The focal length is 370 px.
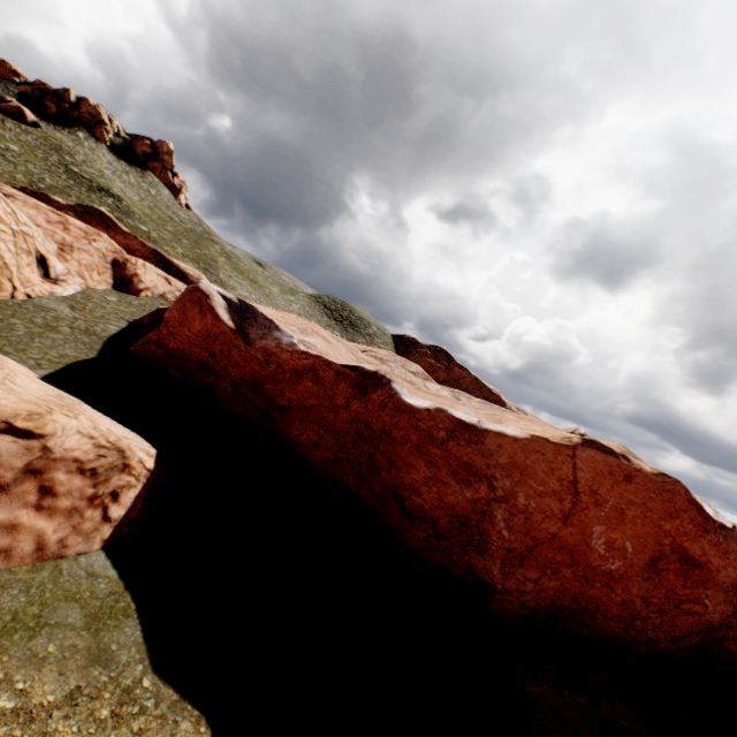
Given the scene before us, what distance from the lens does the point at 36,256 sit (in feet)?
70.8

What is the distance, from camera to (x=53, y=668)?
7.70m

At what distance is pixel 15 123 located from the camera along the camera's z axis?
4453 centimetres

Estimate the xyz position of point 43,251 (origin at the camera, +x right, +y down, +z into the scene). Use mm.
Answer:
(-19739, -7092, 22359)

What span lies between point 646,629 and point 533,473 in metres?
9.89

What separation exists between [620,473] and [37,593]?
61.1 ft

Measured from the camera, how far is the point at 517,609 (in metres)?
15.7

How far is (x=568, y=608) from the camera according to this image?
15758 millimetres

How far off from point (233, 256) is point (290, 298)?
13.2 metres

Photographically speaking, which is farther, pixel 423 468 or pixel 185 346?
pixel 185 346

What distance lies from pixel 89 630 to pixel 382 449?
10701mm

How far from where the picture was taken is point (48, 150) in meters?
45.1

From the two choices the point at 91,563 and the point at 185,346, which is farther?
the point at 185,346

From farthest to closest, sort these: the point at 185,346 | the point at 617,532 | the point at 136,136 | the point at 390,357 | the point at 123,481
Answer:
the point at 136,136
the point at 390,357
the point at 185,346
the point at 617,532
the point at 123,481

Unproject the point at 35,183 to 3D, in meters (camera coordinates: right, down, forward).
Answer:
(-32.71, -18.13, 36.16)

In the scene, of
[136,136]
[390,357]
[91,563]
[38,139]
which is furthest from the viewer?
[136,136]

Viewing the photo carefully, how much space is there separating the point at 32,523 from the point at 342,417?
35.1 feet

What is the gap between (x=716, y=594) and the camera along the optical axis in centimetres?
1603

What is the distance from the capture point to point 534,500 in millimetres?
14125

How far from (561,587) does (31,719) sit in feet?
55.4

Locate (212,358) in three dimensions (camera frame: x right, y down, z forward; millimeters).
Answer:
(-8085, -507, 19094)

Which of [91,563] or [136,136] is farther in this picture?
[136,136]

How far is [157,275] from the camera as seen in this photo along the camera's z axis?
30.4 m
